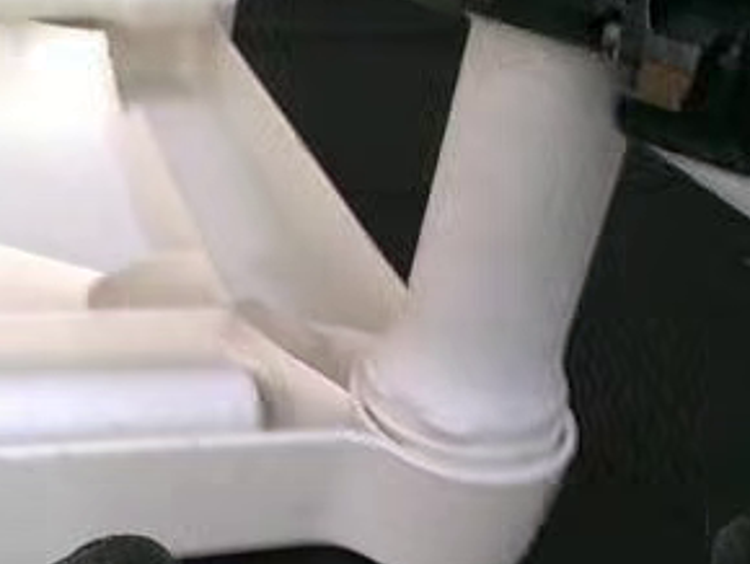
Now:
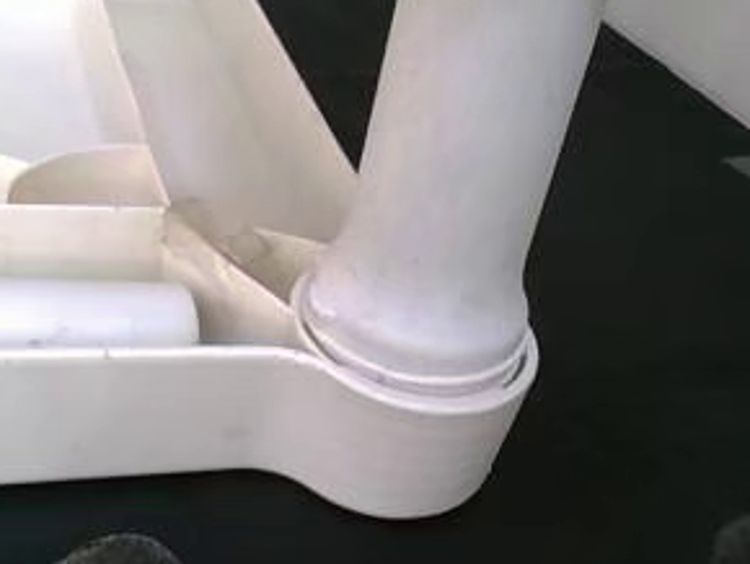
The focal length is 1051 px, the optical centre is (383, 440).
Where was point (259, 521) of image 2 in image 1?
out of view
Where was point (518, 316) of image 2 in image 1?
[558, 397]
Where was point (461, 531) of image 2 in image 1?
out of view
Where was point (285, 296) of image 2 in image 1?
[344, 383]
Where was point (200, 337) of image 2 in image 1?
[265, 421]
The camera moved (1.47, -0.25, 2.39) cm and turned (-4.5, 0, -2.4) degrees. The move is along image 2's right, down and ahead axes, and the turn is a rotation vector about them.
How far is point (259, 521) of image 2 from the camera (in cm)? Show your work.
Match in image 1: out of view, so can't triangulate
Estimated depth ≈ 26.3 cm
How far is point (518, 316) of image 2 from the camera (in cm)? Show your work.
Match in image 1: (558, 397)
Lens distortion: small
Without the rotation = (558, 397) rotated by (4.5, 0, 2.4) degrees = (562, 321)
Parallax in x = 562 − 518 = 44 px
Pixels from centre = 562 − 383 = 179 px
Depth = (focal length × move right − pixels from centre × move ahead) / parallax = (1051 × 1.47 − 179 × 2.39) / 44 = (1544.97 − 427.81) / 44 = 1117.16 / 44 = 25.4 cm
